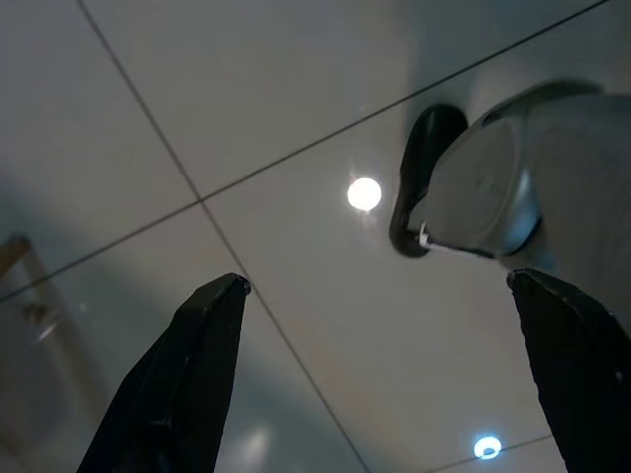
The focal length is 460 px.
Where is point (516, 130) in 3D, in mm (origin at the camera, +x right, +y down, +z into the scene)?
(104, -55, 232)

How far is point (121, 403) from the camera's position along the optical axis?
0.232 feet

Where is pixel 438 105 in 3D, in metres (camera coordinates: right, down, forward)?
(0.159, -0.169, 0.582)

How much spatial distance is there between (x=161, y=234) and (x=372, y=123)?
0.352m

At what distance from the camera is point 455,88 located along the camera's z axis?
22.71 inches

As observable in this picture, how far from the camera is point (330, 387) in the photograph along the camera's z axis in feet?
2.566

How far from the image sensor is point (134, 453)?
0.066 metres

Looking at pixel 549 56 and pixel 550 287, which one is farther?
pixel 549 56

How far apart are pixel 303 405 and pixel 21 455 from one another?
585 millimetres

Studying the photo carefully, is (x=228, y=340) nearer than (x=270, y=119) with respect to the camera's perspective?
Yes

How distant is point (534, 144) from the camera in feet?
0.700

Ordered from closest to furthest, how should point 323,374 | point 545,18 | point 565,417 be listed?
1. point 565,417
2. point 545,18
3. point 323,374

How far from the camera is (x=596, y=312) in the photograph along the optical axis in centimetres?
8.2

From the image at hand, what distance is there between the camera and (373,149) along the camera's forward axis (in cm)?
62.2

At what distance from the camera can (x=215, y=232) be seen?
69.0 centimetres

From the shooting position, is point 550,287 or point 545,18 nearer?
point 550,287

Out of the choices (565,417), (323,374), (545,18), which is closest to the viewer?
(565,417)

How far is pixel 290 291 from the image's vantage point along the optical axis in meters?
0.716

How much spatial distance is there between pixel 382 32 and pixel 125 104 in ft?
1.165

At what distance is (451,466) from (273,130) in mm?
664

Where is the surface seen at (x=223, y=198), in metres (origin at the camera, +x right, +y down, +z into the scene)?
(-0.132, -0.054, 0.669)

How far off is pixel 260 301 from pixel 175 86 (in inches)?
13.31

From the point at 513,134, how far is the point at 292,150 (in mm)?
427
